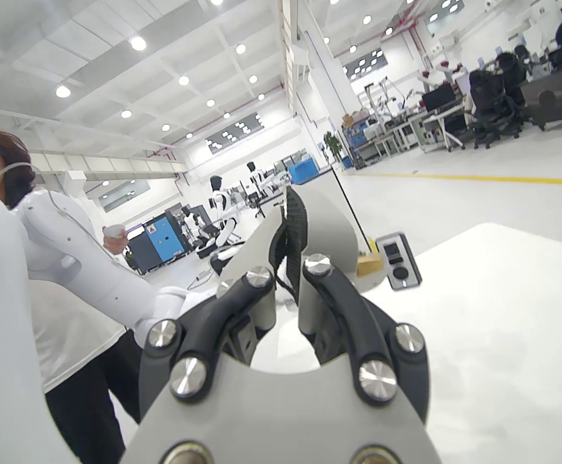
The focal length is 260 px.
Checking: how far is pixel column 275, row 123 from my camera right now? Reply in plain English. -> The distance between the lens and pixel column 275, row 123 is 637.8 cm.
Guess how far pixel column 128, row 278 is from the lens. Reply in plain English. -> The range from the camera to pixel column 128, row 278 is 52.0 cm.
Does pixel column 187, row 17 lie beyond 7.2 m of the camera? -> No
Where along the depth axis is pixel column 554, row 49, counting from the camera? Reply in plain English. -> Measured from the camera, pixel column 554, row 49 is 252.8 cm away.
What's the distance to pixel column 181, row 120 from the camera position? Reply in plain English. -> The distance between the lens and pixel column 181, row 120 is 584.8 cm.
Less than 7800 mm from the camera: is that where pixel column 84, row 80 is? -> Yes
